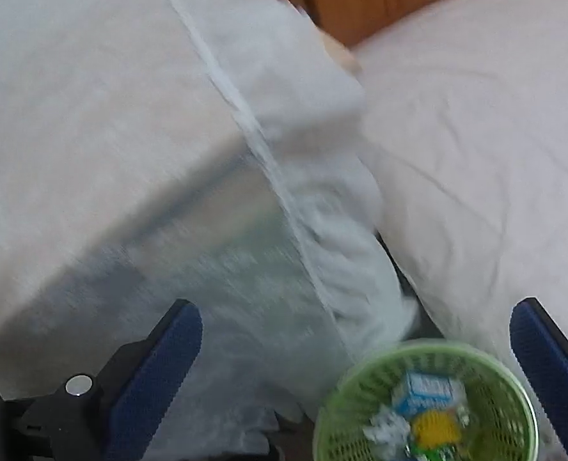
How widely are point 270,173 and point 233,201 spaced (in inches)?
1.44

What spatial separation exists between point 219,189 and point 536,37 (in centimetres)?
72.0

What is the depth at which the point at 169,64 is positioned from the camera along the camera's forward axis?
1.199 feet

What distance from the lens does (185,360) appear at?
0.367 ft

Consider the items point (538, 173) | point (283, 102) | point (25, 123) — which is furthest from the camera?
point (538, 173)

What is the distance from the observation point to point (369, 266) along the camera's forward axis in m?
0.398

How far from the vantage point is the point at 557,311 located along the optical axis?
41.3 cm

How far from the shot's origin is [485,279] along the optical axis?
1.565 feet

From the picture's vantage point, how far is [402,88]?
64.9cm

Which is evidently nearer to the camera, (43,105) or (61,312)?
(61,312)

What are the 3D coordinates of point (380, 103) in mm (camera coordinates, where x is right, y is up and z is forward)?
(165, 222, 650)

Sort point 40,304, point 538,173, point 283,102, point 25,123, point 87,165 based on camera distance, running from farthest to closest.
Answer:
1. point 538,173
2. point 25,123
3. point 87,165
4. point 40,304
5. point 283,102

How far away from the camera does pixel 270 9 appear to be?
307 millimetres

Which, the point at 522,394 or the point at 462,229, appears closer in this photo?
the point at 522,394

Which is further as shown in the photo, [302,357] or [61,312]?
[302,357]

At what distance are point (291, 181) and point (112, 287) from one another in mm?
183

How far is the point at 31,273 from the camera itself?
0.991 feet

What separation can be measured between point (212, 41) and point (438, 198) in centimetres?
38.3

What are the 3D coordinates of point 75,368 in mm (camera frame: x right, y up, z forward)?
(-240, -157, 384)

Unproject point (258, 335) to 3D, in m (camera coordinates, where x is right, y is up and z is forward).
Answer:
(-0.032, -0.123, 0.456)

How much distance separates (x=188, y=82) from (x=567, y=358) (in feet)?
1.134

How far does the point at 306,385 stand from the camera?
566 mm

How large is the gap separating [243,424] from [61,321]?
1.702ft
